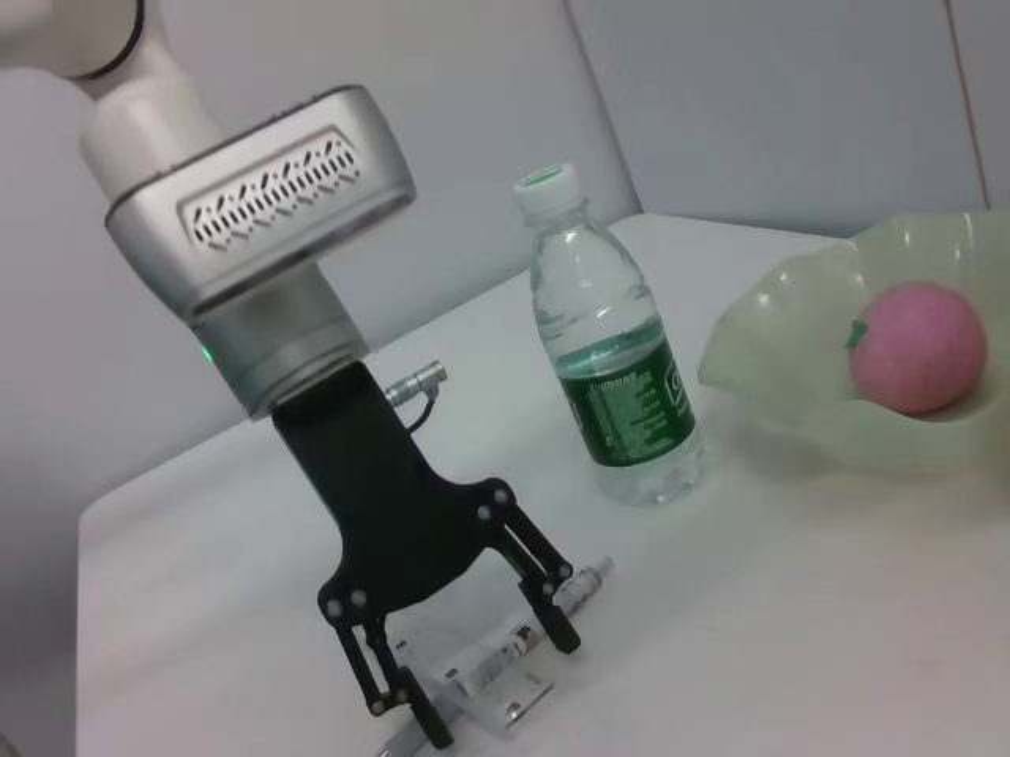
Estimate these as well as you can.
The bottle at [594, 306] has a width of 5.7 centimeters.
